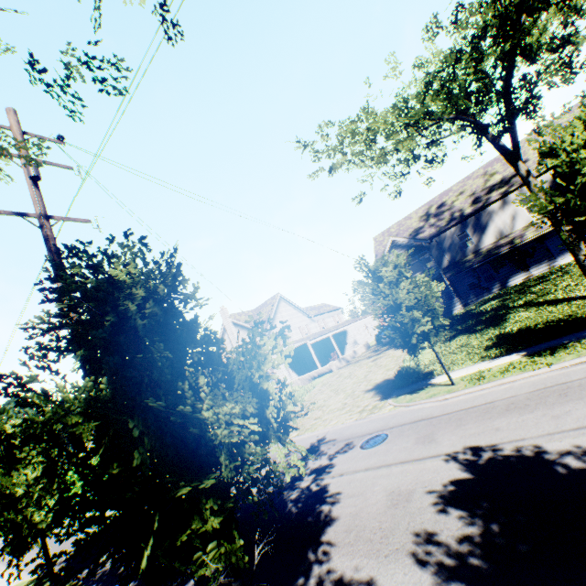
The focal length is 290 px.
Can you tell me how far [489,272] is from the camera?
25.3 m

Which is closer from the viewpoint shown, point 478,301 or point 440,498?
point 440,498

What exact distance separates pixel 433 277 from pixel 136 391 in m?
27.3

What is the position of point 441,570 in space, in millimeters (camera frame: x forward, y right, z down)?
(4453, 2261, 4224)

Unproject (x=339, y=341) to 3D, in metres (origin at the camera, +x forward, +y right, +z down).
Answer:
(41.03, 6.48, 6.73)

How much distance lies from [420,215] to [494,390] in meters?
25.0

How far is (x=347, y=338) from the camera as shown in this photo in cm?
4028

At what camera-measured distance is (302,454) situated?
4496 mm

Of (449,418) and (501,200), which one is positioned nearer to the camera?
(449,418)

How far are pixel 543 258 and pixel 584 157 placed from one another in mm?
17843

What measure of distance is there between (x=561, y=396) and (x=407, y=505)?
512cm

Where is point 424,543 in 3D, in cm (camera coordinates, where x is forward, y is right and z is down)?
(510, 229, 436)

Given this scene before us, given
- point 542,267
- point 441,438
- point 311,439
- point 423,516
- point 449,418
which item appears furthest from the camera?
point 542,267

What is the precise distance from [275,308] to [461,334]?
77.0ft

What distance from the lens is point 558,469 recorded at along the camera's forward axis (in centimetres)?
531

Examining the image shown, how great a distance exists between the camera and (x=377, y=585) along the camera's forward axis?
15.5 ft

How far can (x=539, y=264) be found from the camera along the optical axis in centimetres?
2314

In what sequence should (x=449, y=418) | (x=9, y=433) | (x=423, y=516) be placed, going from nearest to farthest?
1. (x=9, y=433)
2. (x=423, y=516)
3. (x=449, y=418)

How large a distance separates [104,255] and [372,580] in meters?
6.41

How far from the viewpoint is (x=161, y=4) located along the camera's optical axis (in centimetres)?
446

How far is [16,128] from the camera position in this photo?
7035 mm

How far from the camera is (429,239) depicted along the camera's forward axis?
25.9m

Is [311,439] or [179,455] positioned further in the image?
[311,439]
